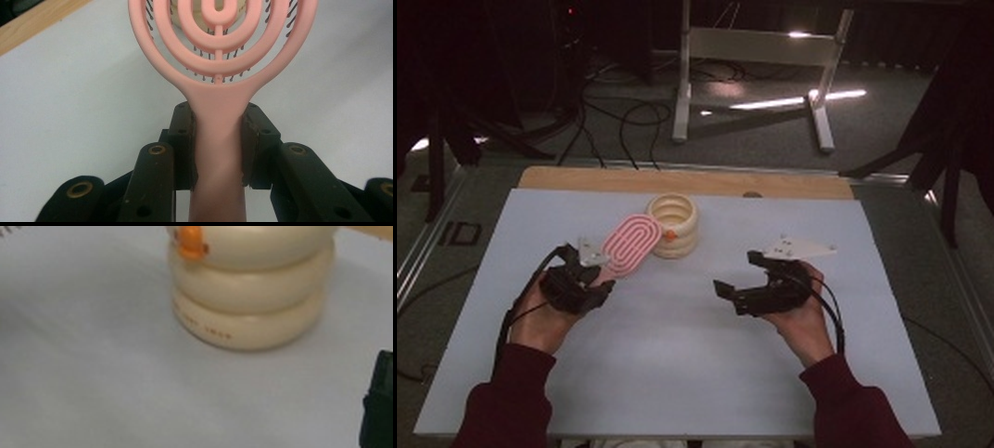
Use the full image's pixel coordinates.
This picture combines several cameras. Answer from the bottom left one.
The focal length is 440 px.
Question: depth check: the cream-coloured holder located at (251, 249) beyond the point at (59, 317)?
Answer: no

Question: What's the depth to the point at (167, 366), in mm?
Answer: Estimated at 289 millimeters.

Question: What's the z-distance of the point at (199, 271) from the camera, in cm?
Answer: The depth is 25.6 centimeters.

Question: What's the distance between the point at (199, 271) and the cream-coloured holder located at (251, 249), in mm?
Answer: approx 36 millimeters

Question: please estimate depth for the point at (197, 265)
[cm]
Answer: 25.5 centimeters or so.

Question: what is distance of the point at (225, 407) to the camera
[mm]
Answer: 265 millimeters or so.

